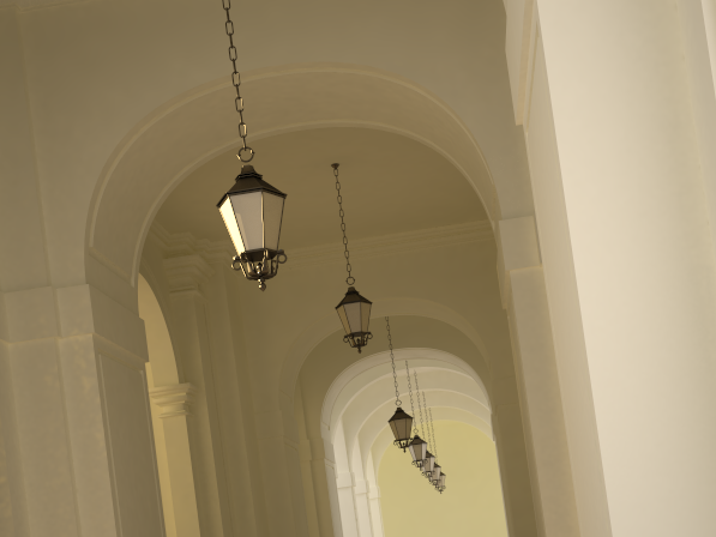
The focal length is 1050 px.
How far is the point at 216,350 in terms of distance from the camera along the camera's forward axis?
16.9m

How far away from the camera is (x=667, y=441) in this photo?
4.09m

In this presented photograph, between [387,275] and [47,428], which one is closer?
[47,428]

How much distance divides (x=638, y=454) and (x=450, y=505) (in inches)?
1565

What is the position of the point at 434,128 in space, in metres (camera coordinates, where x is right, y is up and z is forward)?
(0.72, 1.25, 10.20)

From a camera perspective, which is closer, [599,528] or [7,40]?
[599,528]

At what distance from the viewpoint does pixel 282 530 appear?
17.0m

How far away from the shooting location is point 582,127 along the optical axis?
14.6ft

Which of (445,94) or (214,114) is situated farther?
(214,114)

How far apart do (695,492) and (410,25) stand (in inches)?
249

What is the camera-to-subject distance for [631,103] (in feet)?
14.6

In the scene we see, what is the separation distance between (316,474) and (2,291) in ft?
43.1

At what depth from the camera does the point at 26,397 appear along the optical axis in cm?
906

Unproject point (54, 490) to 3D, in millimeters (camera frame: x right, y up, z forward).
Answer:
(-2574, -1858, 8830)

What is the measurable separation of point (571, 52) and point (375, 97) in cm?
570

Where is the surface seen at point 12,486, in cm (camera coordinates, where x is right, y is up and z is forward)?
(-286, -178, 864)

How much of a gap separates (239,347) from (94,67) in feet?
26.4

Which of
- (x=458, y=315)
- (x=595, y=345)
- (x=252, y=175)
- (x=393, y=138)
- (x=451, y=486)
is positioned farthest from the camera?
(x=451, y=486)

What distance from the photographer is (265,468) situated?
17.3m

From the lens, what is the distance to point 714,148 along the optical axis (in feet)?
13.5

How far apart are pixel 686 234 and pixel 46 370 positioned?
632 cm

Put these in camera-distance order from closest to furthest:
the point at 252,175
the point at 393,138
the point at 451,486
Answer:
1. the point at 252,175
2. the point at 393,138
3. the point at 451,486

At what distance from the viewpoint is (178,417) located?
1552 cm
